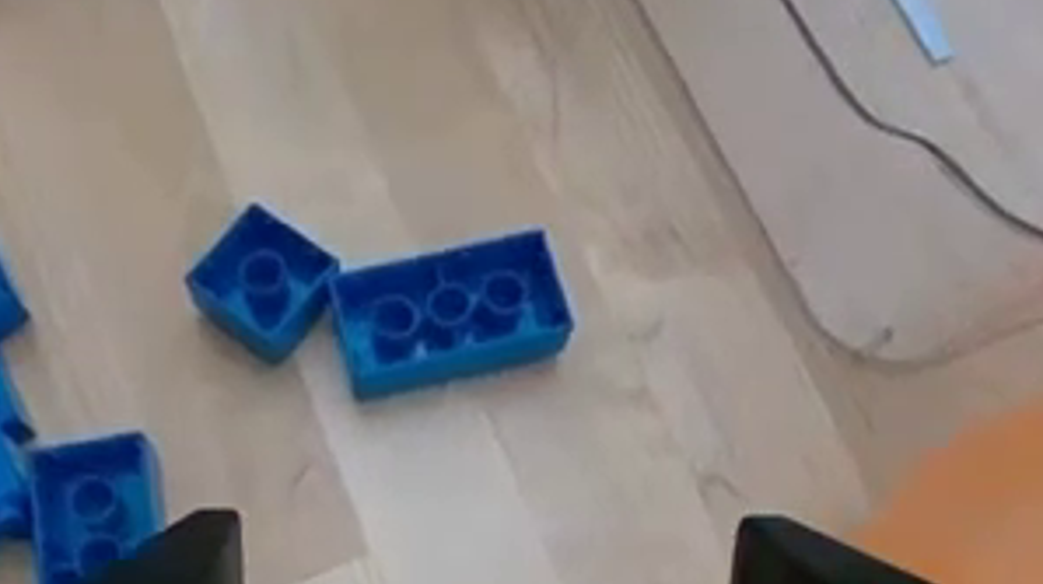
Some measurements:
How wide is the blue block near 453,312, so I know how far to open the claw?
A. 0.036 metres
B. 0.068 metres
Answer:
A.
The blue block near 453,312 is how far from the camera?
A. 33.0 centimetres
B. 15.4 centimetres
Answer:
A.
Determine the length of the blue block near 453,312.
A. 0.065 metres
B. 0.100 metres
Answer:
A.
